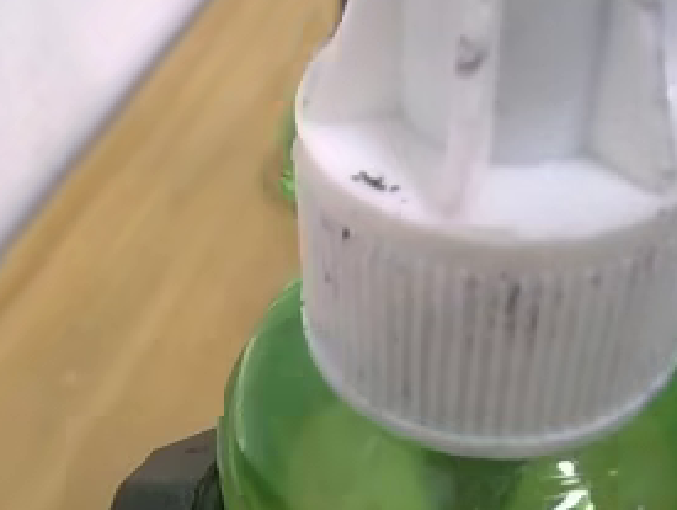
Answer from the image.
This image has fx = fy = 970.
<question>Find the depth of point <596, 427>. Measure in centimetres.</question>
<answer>Maybe 6.0 centimetres.</answer>
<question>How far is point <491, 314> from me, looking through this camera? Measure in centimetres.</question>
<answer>That's 5.5 centimetres.</answer>
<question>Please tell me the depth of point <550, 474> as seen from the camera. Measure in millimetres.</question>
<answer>About 62 millimetres from the camera.</answer>
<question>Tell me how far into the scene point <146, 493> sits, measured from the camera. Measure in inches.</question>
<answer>About 2.9 inches from the camera.</answer>
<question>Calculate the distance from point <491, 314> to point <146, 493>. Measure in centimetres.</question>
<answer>About 3.4 centimetres, straight-line.</answer>
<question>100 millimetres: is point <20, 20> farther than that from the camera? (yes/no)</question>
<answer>yes</answer>
